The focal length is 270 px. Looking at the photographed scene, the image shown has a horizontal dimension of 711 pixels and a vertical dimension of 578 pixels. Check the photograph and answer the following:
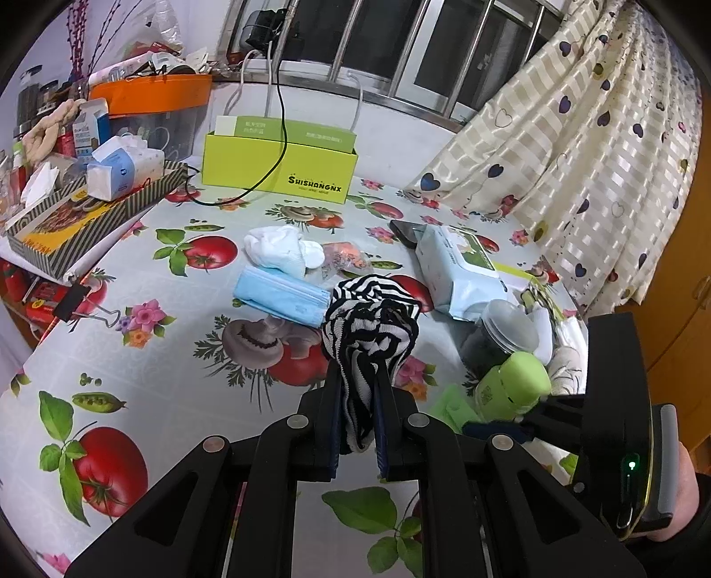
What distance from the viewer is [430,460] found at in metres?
0.061

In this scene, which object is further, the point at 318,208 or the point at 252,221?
the point at 318,208

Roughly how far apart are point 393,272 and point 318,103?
44.7cm

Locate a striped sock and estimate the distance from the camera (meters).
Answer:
(371, 331), 0.119 meters

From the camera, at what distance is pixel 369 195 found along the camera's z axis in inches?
21.91

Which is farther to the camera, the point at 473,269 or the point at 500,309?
the point at 473,269

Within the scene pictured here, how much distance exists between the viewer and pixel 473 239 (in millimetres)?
343

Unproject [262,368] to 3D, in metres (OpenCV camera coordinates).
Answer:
(-0.071, 0.054, 0.201)

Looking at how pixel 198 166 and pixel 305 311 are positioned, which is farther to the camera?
pixel 198 166

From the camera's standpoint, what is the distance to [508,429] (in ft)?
0.526

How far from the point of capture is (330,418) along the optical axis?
8.2 cm

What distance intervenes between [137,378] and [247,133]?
39.3 centimetres

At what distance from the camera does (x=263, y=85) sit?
457 mm

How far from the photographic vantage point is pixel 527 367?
0.193 m

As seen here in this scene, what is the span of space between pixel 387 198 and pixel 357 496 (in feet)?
1.828

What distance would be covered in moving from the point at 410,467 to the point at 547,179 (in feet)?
2.516

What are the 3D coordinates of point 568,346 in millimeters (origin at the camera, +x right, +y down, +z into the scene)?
(286, 63, 277)

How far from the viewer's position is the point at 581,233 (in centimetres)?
64.6
